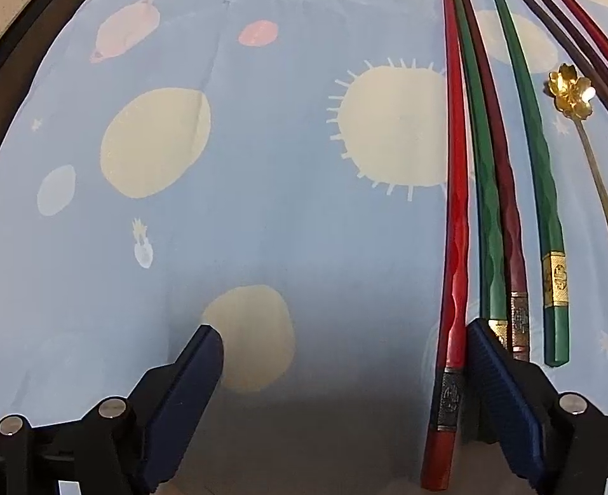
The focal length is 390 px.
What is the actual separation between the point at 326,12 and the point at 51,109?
0.156m

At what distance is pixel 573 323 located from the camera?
0.365 feet

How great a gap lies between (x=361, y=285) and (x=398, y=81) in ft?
0.292

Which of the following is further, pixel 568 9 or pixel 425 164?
pixel 568 9

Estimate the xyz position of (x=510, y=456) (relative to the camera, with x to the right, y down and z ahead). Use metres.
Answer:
(0.044, 0.047, 0.068)

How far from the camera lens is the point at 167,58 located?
0.558ft

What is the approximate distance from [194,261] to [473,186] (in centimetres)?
10.3

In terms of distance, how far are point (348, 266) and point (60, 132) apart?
0.511 ft

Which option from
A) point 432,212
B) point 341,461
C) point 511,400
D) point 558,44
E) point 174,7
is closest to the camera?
point 511,400

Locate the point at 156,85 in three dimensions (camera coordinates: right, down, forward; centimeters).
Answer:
(-7.1, -7.5, 16.4)

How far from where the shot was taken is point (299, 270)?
128 millimetres

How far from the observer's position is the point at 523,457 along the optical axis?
6.1 cm

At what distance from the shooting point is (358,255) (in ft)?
0.420

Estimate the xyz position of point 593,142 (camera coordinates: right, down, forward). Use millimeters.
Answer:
(128, -45, 134)

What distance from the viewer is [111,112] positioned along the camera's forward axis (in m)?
0.162

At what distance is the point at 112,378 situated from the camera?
12.1cm

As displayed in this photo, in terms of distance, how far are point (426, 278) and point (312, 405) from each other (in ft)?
0.179

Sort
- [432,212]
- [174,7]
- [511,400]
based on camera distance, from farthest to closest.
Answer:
[174,7]
[432,212]
[511,400]

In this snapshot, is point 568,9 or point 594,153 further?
point 568,9

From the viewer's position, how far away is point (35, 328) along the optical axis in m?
0.130

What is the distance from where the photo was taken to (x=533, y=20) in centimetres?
16.3

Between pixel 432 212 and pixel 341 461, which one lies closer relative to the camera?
pixel 341 461

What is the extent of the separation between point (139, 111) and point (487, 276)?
159mm
